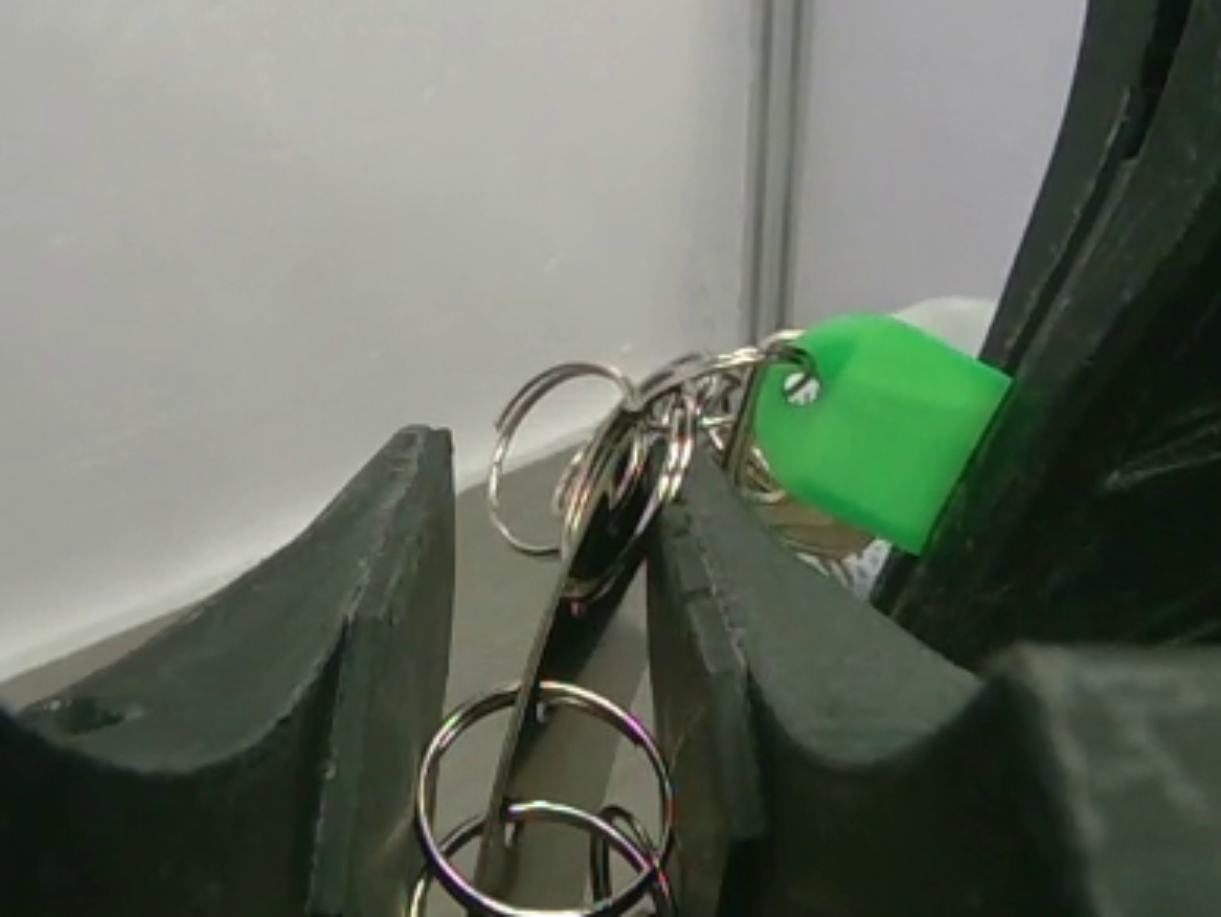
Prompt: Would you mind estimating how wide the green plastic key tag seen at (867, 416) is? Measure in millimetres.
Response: Maybe 23 mm.

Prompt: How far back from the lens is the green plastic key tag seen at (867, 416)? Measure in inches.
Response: The green plastic key tag seen at (867, 416) sits about 5.6 in away.

